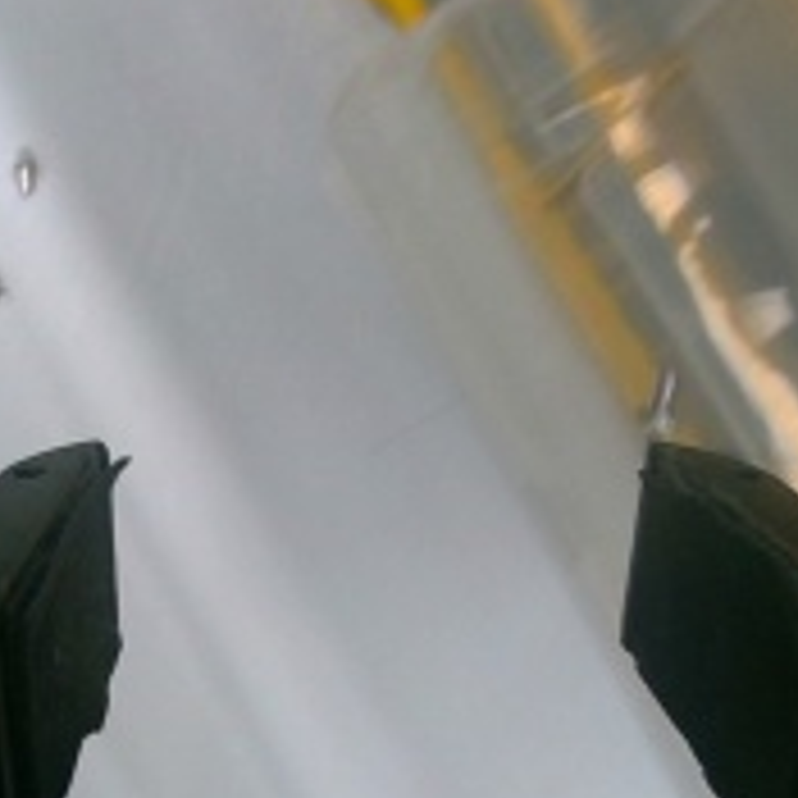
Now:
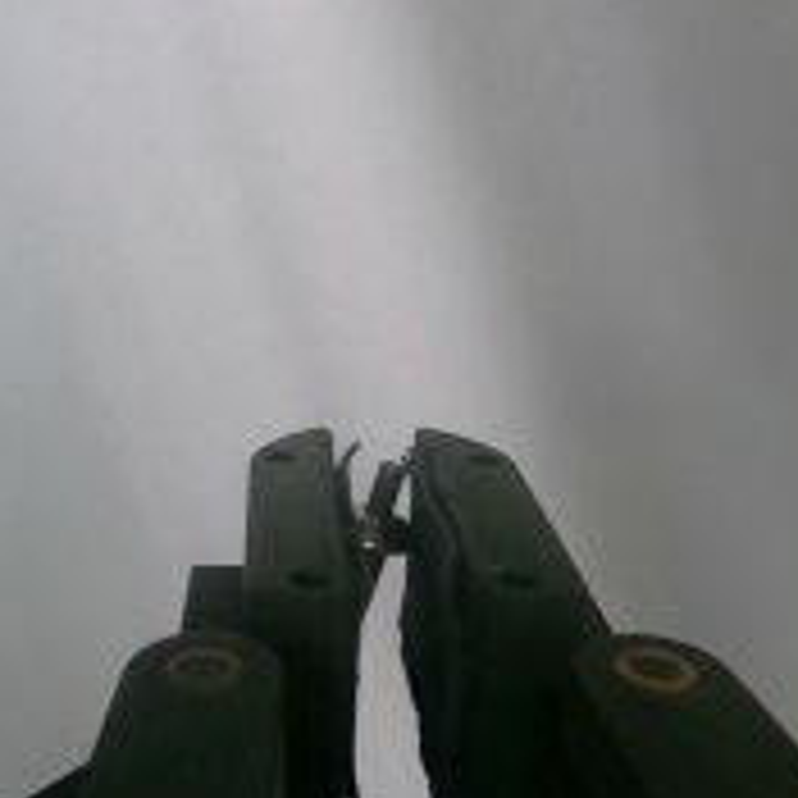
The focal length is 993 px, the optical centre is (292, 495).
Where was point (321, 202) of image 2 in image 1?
[105, 409]
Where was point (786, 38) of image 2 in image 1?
[313, 297]
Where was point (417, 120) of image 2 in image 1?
[146, 361]
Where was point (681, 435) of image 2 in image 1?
[305, 493]
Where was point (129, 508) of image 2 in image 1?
hidden
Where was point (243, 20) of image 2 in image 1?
[47, 324]
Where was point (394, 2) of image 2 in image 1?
[123, 305]
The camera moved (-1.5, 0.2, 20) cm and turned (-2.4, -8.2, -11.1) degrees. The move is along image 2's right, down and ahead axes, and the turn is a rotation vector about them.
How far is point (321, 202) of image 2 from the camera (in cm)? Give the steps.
Same point in image 1: (105, 409)
Lens distortion: small
Corrected for the turn = (105, 409) rotated by (2.4, 8.2, 11.1) degrees = (272, 348)
Disparity in y = 348 - 202 = 146 px
Pixels from centre = 348 - 495 = -147 px
Depth = (focal length · move down - pixels from centre · move ahead) / disparity = (993 · 0.2 - (-147) · 20) / 146 = (198.6 - (-2940)) / 146 = 3138.6 / 146 = 21.5 cm
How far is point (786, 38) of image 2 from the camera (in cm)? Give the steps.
Same point in image 1: (313, 297)
Lens distortion: small
Corrected for the turn = (313, 297) rotated by (2.4, 8.2, 11.1) degrees = (500, 272)
Disparity in x = 500 - 786 = -286 px
Pixels from centre = 500 - 292 = 208 px
Depth = (focal length · move right - pixels from centre · move ahead) / disparity = (993 · (-1.5) - 208 · 20) / (-286) = (-1489.5 - 4160) / (-286) = -5649.5 / (-286) = 19.8 cm
